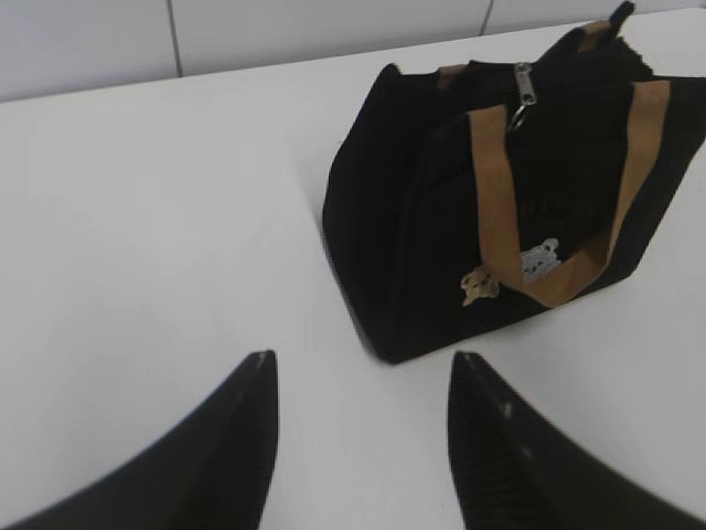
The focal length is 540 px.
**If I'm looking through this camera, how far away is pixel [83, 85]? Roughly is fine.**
It's about 499 millimeters away.

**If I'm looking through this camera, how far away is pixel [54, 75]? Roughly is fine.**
It's about 480 millimeters away.

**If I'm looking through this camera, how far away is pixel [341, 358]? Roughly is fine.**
It's about 373 millimeters away.

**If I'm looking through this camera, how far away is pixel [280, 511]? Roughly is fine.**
It's about 313 millimeters away.

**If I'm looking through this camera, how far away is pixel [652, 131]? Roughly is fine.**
It's about 301 millimeters away.

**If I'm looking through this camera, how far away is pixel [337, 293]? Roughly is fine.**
It's about 403 millimeters away.

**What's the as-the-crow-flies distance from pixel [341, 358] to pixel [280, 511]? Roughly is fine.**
Straight line: 102 millimeters.

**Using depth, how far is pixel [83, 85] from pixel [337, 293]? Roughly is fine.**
Straight line: 312 millimeters.

